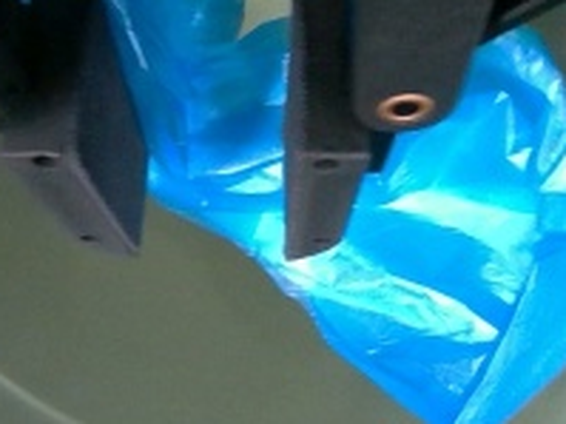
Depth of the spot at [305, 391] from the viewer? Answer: 21.0 cm
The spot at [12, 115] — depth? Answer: 7.7 cm
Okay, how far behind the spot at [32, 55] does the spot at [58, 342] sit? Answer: 12.5 cm
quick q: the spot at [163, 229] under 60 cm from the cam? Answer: yes
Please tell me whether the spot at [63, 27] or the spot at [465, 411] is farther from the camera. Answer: the spot at [465, 411]
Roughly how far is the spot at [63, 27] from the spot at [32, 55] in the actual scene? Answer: 0.6 cm
